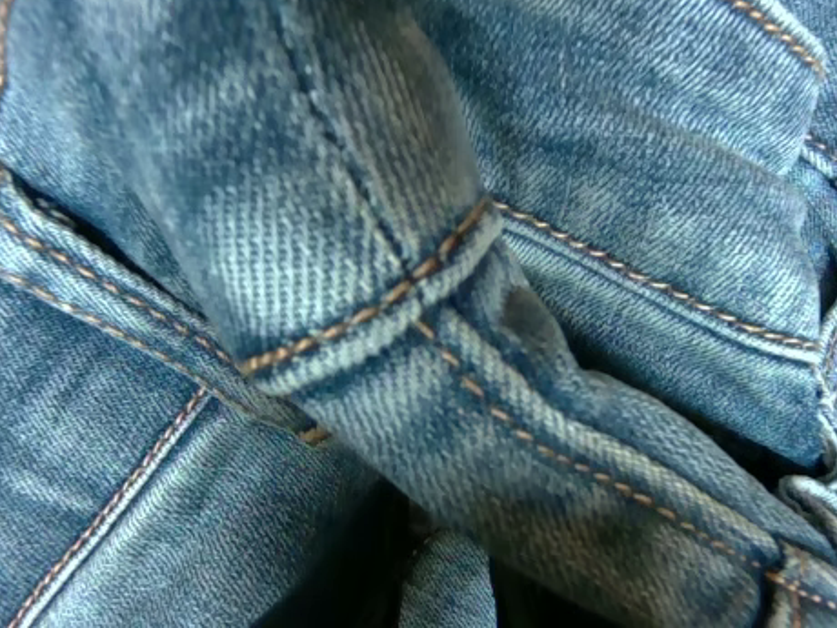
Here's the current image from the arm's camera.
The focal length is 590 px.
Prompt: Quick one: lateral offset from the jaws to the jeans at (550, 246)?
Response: 1.7 centimetres to the right.

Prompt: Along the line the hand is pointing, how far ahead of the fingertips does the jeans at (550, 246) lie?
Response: About 2.2 centimetres.

